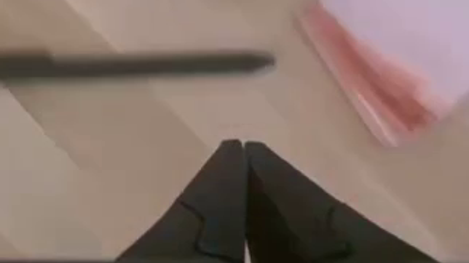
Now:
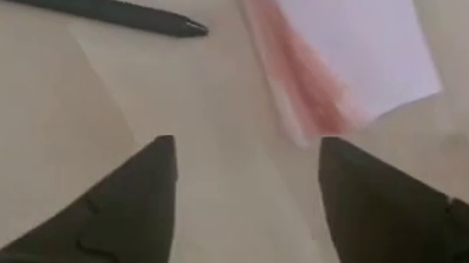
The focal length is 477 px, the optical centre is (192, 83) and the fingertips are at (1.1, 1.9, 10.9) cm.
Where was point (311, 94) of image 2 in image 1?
[388, 94]
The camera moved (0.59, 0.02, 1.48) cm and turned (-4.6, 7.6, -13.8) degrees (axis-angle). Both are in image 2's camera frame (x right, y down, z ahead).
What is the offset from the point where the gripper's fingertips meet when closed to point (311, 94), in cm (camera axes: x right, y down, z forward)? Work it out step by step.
Same point in image 1: (388, 94)
Lens distortion: small
With the camera's turn undone = (388, 94) rotated by (4.6, -7.6, 13.8) degrees = (314, 93)
Shift in x = 314 - 311 = 3 px, too small to triangulate
Depth ≈ 21.2 cm
Right of the camera = (x - centre x) * depth / focal length = (311 - 192) * 21.2 / 477 = 5.3 cm
Down from the camera = (y - centre y) * depth / focal length = (94 - 83) * 21.2 / 477 = 0.5 cm
From the fingertips = (right, down, depth) - fingertips = (5.3, 0.5, 21.2) - (1.1, 1.9, 10.9) = (4.2, -1.4, 10.3) cm
Between the fingers? no
